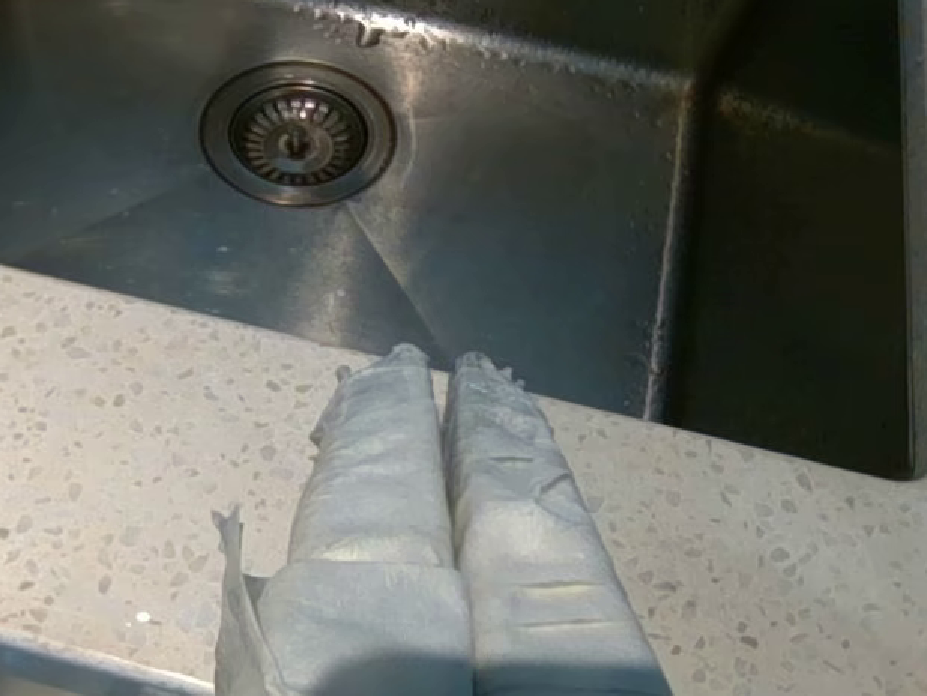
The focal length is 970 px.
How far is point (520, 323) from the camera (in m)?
0.525
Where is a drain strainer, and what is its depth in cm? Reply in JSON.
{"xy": [298, 127], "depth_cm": 59.4}
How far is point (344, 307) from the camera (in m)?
0.528
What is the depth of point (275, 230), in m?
0.553
